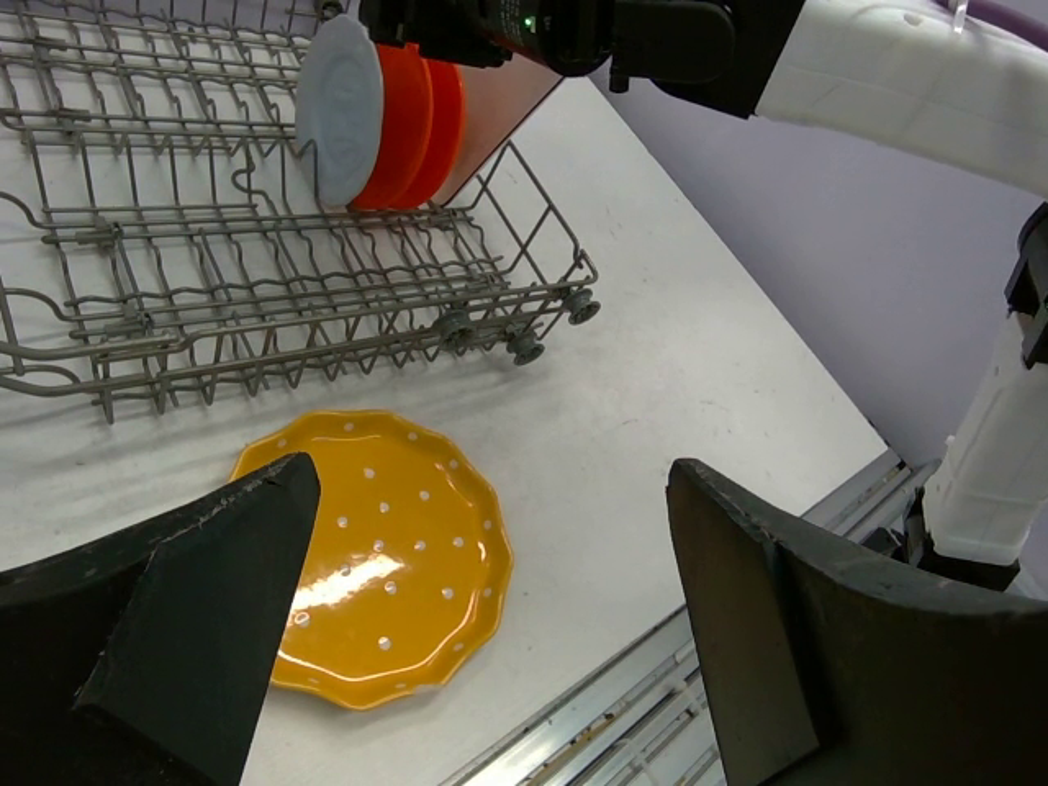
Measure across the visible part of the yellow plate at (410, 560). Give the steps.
True size: about 18.7 cm
Edge pixels: (350, 413), (407, 693)
Size in pixels = sqrt((407 - 350)^2 + (693 - 413)^2) = 286 px
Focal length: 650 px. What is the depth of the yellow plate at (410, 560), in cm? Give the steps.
Depth = focal length * true size / size in pixels = 650 * 18.7 / 286 = 42.5 cm
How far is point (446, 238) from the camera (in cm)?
62.1
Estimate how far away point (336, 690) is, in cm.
36.4
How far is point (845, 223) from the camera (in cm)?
77.8
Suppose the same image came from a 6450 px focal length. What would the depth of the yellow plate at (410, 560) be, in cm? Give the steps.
Depth = focal length * true size / size in pixels = 6450 * 18.7 / 286 = 421.7 cm
